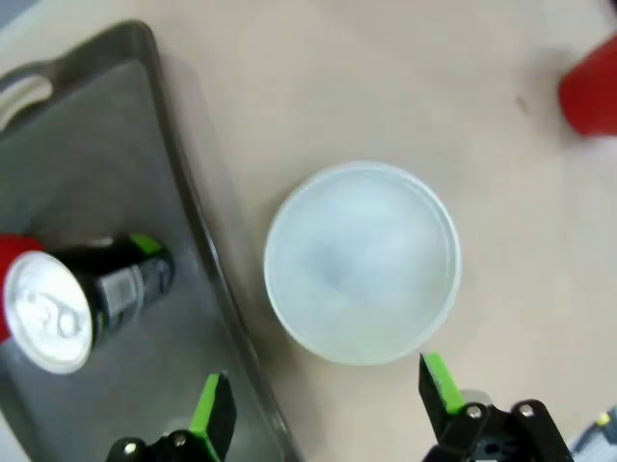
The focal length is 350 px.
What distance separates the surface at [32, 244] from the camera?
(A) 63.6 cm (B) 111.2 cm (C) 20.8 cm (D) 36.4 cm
C
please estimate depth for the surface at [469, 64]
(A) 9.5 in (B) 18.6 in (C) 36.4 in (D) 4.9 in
A
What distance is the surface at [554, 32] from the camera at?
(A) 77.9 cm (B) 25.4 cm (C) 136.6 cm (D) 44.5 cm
B
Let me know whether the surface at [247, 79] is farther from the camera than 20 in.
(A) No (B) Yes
A
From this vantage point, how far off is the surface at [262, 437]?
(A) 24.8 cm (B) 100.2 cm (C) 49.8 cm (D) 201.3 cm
A
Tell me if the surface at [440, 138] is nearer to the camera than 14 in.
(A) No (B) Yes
B
